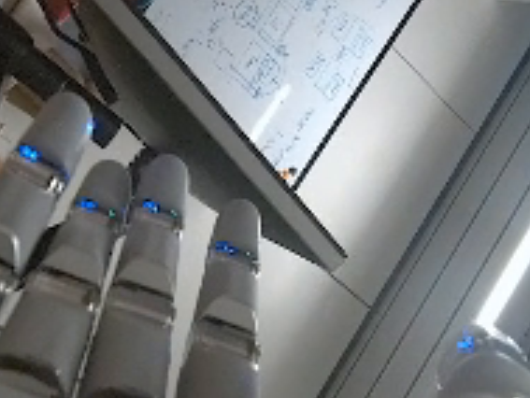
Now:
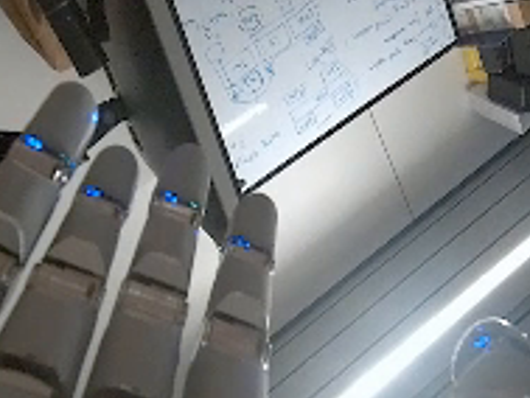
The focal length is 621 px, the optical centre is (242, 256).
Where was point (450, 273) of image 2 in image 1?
out of view
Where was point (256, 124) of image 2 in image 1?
[286, 110]
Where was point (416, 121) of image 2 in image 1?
[443, 37]
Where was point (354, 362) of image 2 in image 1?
[465, 300]
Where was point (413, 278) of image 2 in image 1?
[495, 193]
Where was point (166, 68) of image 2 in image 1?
[176, 100]
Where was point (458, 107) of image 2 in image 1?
[481, 4]
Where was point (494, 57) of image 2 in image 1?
out of view
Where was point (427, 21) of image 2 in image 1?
out of view
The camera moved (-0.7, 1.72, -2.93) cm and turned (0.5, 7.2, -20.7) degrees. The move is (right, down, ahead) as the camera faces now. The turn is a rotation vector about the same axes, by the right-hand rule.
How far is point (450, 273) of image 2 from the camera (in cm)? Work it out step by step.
Same point in image 1: out of view, so can't triangulate
Depth by eye ≈ 257.3 cm
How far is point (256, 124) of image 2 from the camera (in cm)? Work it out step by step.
Same point in image 1: (286, 110)
Lens distortion: small, but non-square pixels can throw off triangulation
Depth by eye ≈ 237.6 cm
